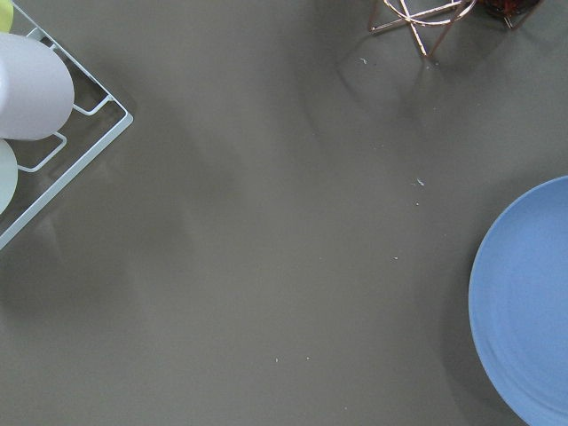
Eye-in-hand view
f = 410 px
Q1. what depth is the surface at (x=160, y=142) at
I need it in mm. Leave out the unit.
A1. 385

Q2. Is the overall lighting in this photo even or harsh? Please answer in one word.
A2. Even

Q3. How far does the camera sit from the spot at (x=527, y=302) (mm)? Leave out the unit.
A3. 356

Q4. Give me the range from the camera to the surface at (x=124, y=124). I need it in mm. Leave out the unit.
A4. 384

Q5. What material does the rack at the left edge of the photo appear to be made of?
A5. Coated metal wire

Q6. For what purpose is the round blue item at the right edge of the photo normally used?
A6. It appears to be a dish, which is normally used for holding or serving food.

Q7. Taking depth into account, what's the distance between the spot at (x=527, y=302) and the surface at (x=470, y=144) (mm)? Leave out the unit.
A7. 148

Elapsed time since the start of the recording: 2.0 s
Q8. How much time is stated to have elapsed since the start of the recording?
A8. 2.0 s

